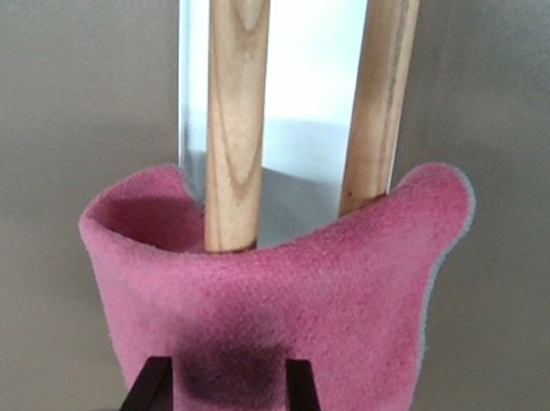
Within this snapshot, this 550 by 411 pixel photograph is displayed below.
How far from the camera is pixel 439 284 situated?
0.301 m

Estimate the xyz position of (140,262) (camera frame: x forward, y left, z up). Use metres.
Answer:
(0.160, 0.040, -0.017)

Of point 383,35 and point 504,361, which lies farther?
point 504,361

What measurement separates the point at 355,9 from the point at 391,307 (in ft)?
0.461

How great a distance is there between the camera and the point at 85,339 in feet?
1.047

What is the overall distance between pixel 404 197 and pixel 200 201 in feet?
0.296

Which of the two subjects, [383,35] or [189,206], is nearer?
[383,35]

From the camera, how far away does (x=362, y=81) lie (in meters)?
0.160

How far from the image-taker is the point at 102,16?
24.9 cm

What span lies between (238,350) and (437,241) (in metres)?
0.074

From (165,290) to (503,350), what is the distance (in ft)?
0.781

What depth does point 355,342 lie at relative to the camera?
16.7cm

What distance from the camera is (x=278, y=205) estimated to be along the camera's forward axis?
0.283m

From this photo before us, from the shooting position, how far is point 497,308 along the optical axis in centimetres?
30.6

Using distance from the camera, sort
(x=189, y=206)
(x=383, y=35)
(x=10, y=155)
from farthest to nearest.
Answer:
(x=10, y=155) > (x=189, y=206) > (x=383, y=35)

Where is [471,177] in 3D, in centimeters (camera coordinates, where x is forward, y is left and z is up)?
(27.7, -9.9, 1.4)

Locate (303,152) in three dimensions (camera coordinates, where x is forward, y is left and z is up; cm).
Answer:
(27.1, -1.4, 2.6)

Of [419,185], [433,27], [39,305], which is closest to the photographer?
[419,185]

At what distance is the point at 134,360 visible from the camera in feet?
0.575

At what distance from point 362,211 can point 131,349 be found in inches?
3.39

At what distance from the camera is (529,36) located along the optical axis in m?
0.250

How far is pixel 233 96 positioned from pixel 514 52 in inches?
7.00
